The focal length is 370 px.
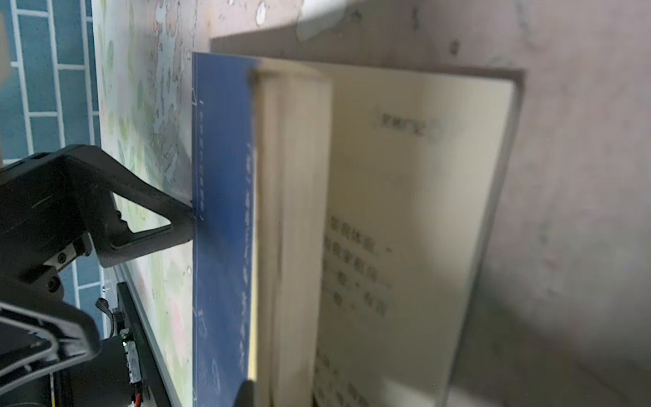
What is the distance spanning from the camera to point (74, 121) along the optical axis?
506 mm

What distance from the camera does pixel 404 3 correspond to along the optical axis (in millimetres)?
79

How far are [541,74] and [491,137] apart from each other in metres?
0.011

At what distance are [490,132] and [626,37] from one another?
0.066 ft

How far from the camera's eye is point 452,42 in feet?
0.237

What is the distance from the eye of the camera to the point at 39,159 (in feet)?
0.526

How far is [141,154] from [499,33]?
284 mm

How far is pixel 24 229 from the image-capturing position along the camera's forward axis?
0.152 meters

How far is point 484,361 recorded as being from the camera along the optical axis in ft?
0.251

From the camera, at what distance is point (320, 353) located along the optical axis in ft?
0.373

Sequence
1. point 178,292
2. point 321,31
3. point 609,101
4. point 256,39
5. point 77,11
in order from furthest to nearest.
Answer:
point 77,11 > point 178,292 > point 256,39 > point 321,31 > point 609,101

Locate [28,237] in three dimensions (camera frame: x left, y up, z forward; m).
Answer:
(0.137, -0.015, 0.155)

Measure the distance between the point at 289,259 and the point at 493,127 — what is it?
4.1 centimetres

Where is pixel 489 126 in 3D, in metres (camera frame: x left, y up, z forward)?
(-0.027, 0.012, 0.068)

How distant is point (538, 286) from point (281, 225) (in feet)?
0.140

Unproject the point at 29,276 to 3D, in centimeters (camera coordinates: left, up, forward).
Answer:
(14.0, -3.3, 16.0)

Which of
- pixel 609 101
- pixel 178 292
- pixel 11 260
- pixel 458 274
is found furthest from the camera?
pixel 178 292

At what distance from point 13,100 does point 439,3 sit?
1.948 feet

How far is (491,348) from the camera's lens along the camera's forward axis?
7.5 cm

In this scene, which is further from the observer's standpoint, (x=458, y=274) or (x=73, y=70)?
(x=73, y=70)

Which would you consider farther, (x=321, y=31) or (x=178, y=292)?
(x=178, y=292)

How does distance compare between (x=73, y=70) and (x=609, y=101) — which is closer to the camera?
(x=609, y=101)

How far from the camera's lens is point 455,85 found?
0.072m
